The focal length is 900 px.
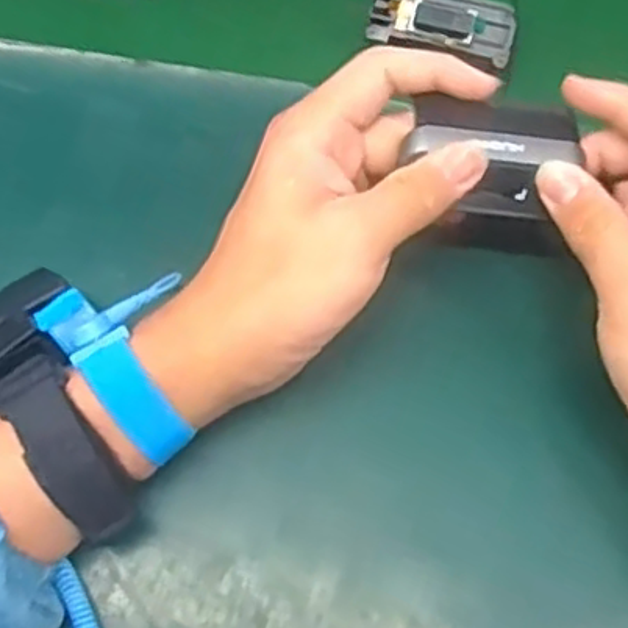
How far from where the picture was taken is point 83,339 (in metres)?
0.331

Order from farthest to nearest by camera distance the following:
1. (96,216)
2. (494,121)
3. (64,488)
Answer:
(96,216), (494,121), (64,488)

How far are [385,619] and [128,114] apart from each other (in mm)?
252

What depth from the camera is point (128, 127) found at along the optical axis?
425 mm

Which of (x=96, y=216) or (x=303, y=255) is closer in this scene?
(x=303, y=255)

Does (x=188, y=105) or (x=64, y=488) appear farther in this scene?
(x=188, y=105)

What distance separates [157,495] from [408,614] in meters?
0.109

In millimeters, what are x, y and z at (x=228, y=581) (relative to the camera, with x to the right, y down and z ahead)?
(-34, 104, 362)

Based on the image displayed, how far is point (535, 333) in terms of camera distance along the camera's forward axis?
0.385 m

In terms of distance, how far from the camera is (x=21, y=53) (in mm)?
434

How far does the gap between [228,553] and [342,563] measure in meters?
0.045

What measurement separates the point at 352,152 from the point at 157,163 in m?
0.115

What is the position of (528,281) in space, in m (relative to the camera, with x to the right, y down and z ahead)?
(0.092, -0.015, 0.393)

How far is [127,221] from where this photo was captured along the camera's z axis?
1.369ft

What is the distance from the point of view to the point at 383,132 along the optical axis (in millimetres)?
361

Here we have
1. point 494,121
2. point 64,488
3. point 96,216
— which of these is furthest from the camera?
point 96,216

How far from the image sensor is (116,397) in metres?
0.330

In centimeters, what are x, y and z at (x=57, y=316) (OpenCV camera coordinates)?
(-9.8, 0.0, 33.7)

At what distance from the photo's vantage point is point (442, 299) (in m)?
0.392

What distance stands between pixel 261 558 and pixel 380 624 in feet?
0.169

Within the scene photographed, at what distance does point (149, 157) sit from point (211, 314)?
127 mm

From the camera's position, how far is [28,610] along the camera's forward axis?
1.024 ft

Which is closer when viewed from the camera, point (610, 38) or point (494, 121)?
point (494, 121)
